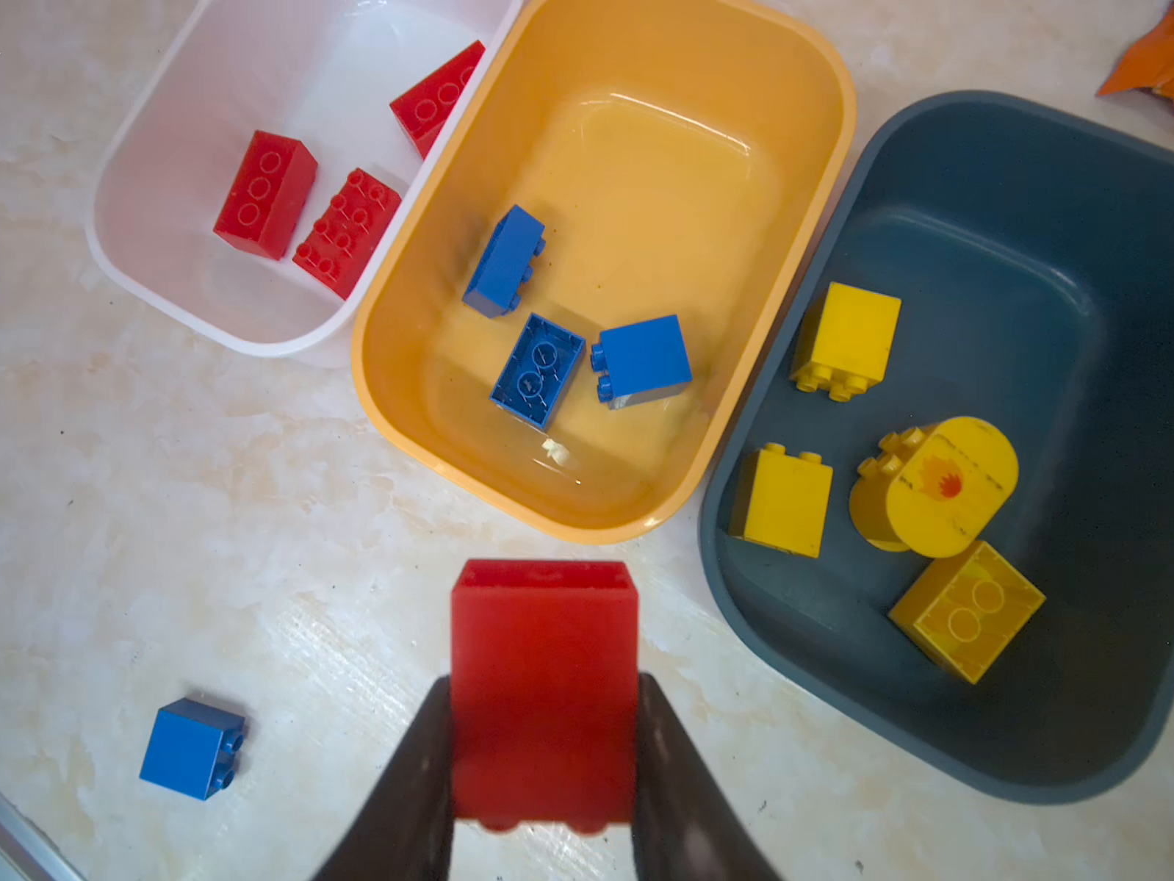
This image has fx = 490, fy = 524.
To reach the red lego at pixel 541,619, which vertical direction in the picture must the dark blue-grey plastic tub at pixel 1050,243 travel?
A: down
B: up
A: down
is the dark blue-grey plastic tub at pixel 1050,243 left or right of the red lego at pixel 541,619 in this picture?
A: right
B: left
A: right
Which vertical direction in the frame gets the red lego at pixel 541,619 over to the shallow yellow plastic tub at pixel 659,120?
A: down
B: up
B: up
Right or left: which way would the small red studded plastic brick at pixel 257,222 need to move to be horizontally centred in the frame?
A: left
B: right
B: right
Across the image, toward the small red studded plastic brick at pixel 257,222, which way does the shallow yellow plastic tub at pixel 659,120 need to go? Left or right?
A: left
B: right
A: left
